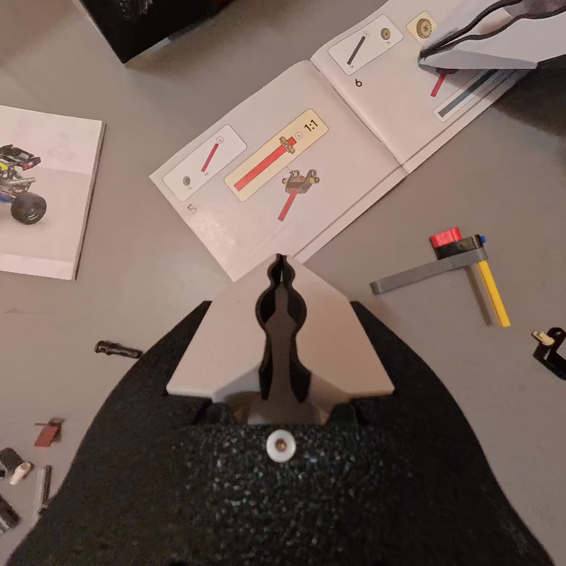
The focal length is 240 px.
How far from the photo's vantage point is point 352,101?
0.16m

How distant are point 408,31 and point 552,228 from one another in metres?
0.17

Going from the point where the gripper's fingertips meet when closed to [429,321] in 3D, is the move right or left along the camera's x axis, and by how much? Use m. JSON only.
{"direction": "right", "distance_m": 0.095}

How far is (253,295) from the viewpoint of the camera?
0.10m

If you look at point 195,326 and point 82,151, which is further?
point 82,151

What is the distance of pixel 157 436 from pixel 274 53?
22.3 centimetres

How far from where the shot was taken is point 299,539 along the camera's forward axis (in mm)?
39

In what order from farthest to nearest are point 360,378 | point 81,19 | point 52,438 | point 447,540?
point 81,19 > point 52,438 > point 360,378 > point 447,540

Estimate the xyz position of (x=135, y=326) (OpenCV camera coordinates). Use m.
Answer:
(-0.092, 0.027, 0.147)

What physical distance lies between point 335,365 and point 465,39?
0.677ft

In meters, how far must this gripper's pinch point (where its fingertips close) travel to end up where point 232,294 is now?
0.06

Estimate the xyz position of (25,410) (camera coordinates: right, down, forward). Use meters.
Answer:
(-0.152, 0.076, 0.140)

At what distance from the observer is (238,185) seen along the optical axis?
153mm

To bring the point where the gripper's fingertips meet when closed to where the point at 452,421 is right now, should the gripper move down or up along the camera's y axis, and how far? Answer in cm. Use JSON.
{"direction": "down", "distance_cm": 4.8}

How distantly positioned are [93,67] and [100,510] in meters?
0.24

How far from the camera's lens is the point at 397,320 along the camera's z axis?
15.3 cm

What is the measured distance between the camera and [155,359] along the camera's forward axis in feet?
0.24

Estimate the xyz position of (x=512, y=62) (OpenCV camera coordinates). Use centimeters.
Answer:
(13.3, -12.8, 13.8)

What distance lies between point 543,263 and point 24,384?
33.7 centimetres

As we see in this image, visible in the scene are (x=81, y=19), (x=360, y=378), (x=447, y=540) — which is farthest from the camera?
(x=81, y=19)

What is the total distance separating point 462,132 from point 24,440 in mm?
340

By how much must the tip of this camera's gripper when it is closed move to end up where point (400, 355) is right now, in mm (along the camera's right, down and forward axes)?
(37, 37, -78)

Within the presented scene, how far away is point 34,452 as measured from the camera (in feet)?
0.46

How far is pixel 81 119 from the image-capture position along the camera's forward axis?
0.15 metres

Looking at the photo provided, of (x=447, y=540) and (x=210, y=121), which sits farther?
(x=210, y=121)

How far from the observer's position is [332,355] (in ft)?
0.24

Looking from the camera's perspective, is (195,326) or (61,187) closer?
(195,326)
